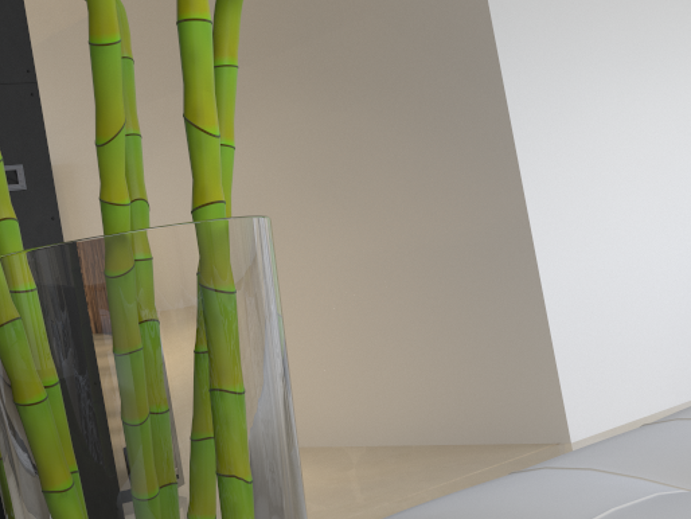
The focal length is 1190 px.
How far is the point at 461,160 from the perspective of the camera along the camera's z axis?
5709mm

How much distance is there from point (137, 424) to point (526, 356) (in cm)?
503

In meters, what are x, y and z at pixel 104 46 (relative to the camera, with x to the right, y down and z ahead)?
(-0.13, -0.11, 0.62)

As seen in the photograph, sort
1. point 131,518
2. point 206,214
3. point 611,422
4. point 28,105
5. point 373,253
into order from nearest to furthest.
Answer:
point 131,518 < point 206,214 < point 28,105 < point 611,422 < point 373,253

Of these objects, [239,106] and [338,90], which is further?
[239,106]

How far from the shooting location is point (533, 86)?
564 cm

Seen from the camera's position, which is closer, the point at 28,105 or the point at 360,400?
the point at 28,105

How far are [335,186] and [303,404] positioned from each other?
126 cm

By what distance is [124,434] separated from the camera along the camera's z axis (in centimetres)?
65

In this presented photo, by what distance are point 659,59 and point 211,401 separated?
6.12 meters

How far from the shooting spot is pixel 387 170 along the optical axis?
604 cm

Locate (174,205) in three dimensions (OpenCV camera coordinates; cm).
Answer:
(-106, -34, 732)

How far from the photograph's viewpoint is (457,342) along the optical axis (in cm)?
586

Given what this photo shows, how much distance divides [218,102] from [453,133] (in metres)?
4.97

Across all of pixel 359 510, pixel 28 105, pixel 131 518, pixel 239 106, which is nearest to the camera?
pixel 131 518

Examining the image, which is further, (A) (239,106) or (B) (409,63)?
(A) (239,106)

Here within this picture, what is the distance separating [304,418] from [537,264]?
1.85m

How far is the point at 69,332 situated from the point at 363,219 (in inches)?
219

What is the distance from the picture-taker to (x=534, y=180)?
5.55 meters

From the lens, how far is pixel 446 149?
5766 millimetres

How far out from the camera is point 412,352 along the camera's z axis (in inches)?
239

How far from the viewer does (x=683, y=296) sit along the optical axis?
20.6ft

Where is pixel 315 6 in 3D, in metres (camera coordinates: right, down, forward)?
(-0.16, -1.33, 6.27)
